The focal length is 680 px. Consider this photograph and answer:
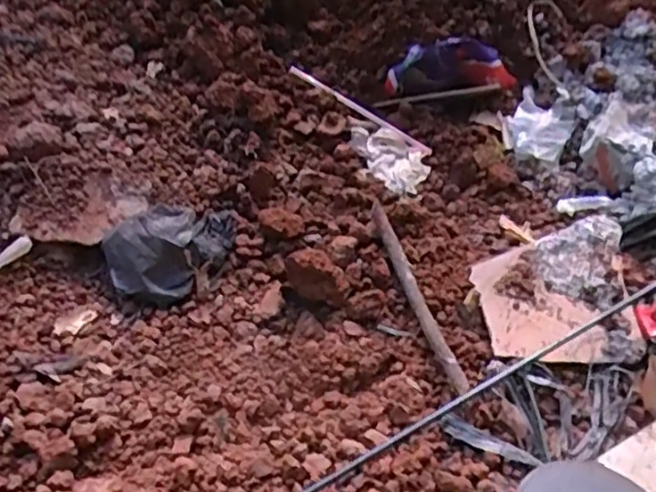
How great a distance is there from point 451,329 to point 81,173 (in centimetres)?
46.7

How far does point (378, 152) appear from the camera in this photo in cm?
93.0

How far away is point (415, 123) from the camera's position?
95.5 cm

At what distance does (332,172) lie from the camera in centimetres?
89.3

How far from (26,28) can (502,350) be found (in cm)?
74.8

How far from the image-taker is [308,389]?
2.358 ft

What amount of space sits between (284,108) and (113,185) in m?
0.267

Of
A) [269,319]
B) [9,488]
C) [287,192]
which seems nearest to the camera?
[9,488]

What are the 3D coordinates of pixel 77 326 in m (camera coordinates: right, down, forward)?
(-0.277, 0.089, 0.744)

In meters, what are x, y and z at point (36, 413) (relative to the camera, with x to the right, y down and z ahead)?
(-0.283, 0.162, 0.650)

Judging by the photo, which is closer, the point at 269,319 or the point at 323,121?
the point at 269,319

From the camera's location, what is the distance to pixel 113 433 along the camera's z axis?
2.159ft

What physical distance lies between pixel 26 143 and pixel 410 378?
0.520m

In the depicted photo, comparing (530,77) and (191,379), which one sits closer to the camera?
(191,379)

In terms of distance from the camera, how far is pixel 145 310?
0.758 metres

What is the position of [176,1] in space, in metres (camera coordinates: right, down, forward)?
(-0.214, -0.345, 0.950)

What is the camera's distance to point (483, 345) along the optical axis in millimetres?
737

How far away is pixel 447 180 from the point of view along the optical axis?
3.007ft

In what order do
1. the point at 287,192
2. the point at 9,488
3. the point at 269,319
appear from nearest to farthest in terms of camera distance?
1. the point at 9,488
2. the point at 269,319
3. the point at 287,192

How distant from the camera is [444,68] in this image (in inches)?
38.54

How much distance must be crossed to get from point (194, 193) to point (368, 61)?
1.099 feet

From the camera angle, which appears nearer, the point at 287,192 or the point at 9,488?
the point at 9,488

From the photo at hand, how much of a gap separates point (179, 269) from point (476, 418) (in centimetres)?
35.8
